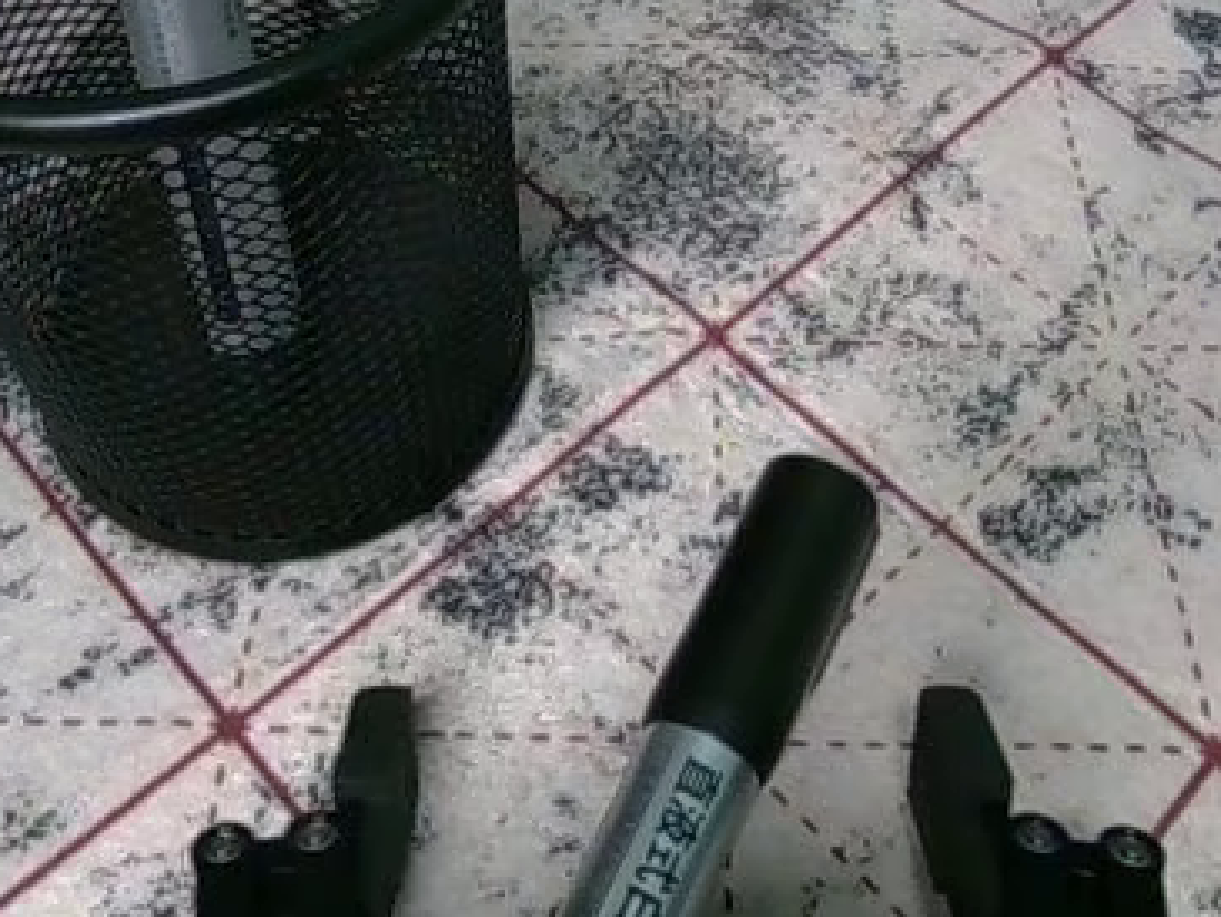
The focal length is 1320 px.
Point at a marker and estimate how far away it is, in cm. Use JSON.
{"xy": [720, 691], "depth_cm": 17.3}
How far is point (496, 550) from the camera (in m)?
0.202
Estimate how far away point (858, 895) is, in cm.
17.3
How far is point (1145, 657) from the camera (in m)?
0.192
